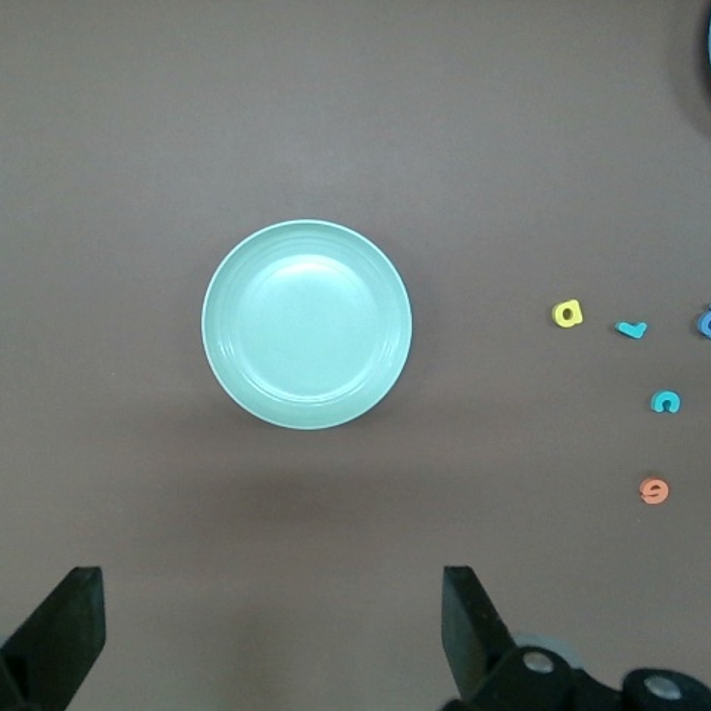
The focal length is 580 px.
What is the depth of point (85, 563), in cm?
60.3
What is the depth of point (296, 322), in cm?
55.5
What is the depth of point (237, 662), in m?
0.618
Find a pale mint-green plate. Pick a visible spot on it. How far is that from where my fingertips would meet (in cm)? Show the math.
Where the fingertips would meet: pixel (275, 579), depth ≈ 16.4 cm
Pale mint-green plate: pixel (304, 314), depth ≈ 55.4 cm
Ahead = object depth − fingertip depth = 55.4 − 16.4 = 39.0 cm
Right of the fingertips ≈ 0.4 cm
Down from the fingertips ≈ -10.8 cm
Straight-line distance = √(ahead² + right² + down²) = √(39.0² + 0.4² + (-10.8)²) = 40.5 cm
